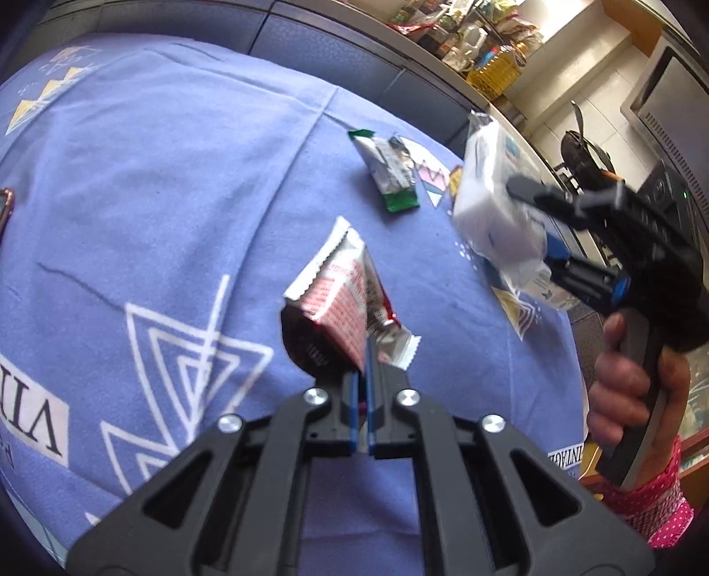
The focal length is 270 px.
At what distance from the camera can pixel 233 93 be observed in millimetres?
204

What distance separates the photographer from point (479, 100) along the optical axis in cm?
69.9

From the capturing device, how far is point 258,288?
139 millimetres

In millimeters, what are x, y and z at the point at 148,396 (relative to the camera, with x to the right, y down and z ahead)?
(-94, 51, 87)

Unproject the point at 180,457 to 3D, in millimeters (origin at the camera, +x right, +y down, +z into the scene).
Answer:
(-46, 46, 48)

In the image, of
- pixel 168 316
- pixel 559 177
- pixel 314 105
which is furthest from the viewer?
pixel 559 177

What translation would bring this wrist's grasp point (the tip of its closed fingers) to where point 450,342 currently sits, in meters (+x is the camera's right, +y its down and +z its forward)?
(0.073, 0.014, 0.075)

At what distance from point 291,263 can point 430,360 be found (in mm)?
116

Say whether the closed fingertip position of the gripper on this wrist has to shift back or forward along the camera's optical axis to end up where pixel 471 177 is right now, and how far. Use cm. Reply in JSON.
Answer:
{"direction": "forward", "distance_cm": 2.2}

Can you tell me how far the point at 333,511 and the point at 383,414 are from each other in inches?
3.53

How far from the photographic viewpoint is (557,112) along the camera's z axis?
878 mm

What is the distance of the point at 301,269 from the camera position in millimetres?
160

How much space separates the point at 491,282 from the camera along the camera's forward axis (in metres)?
0.283

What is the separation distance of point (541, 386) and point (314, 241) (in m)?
0.303

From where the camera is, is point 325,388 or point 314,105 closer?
point 325,388

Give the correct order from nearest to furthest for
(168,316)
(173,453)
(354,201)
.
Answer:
(173,453)
(168,316)
(354,201)

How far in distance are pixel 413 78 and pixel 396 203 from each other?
618mm

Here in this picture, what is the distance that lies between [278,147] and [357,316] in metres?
0.168

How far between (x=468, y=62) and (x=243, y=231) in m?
1.117

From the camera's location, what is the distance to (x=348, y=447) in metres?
0.066

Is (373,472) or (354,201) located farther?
(354,201)

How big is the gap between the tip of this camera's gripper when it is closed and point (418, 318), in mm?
80

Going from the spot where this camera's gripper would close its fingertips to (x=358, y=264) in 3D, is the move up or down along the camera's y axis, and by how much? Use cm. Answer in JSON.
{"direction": "up", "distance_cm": 4.2}

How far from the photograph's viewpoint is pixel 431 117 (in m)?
0.748

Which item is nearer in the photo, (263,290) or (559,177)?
(263,290)

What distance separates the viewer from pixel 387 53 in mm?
499

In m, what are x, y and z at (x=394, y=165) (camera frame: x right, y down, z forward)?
(0.033, -0.107, 0.236)
